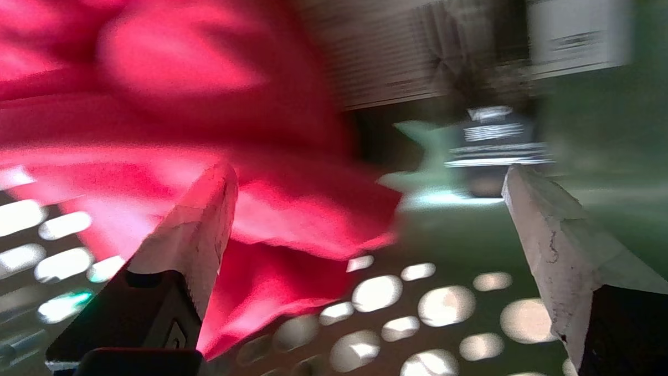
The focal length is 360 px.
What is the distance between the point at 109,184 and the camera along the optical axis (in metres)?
0.166

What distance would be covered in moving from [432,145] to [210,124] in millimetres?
113

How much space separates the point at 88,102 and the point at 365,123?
131mm

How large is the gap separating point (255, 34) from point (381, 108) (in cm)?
7.1

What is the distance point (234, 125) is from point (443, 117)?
0.333ft

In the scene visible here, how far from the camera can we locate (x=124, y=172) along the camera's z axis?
0.550 feet

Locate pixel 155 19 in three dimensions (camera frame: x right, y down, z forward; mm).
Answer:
(-76, -72, 156)

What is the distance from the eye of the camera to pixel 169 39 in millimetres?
158

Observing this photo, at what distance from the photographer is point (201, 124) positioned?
0.540 ft

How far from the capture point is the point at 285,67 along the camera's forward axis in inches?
6.47

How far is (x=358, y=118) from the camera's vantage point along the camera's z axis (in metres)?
0.195

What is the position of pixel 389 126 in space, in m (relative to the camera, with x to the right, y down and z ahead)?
(0.029, -0.033, 0.193)

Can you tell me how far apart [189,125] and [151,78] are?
27mm

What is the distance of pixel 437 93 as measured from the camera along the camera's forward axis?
0.570 ft

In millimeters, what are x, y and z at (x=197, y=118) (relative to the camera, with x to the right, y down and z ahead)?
(-62, -31, 165)

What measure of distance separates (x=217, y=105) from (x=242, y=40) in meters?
0.030

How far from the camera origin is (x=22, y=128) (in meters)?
0.148

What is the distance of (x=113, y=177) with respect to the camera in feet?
0.546
